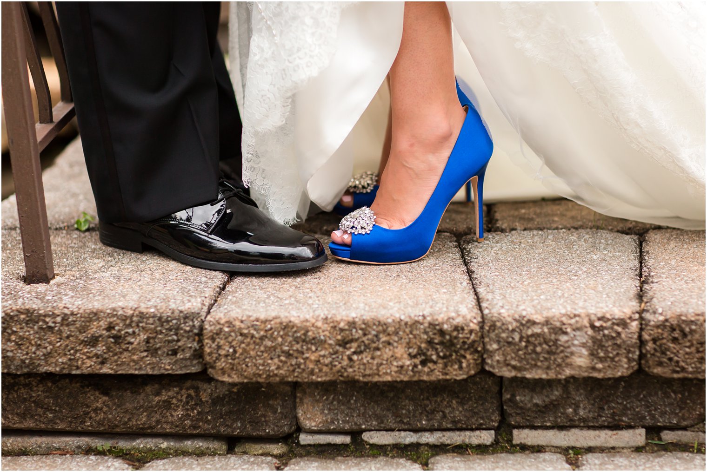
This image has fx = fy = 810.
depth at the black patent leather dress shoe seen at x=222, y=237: 100.4 centimetres
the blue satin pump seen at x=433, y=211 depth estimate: 104.9 centimetres
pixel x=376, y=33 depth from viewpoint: 98.5 centimetres
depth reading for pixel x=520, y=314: 88.3 centimetres
